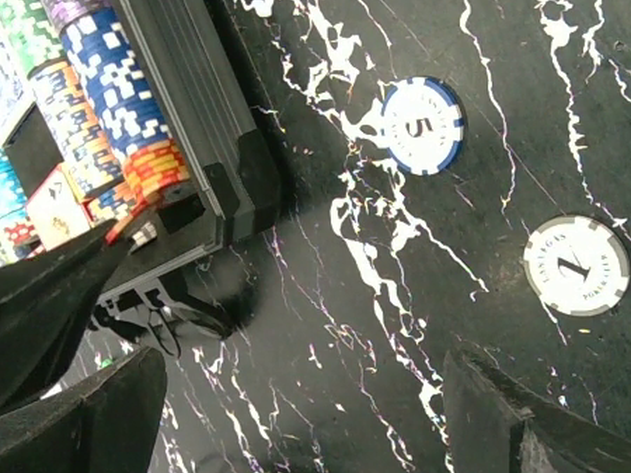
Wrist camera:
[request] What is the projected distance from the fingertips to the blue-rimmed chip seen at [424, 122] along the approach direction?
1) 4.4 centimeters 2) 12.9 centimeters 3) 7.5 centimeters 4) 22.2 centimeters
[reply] 2
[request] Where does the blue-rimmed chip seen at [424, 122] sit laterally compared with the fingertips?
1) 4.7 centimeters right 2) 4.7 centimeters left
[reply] 1
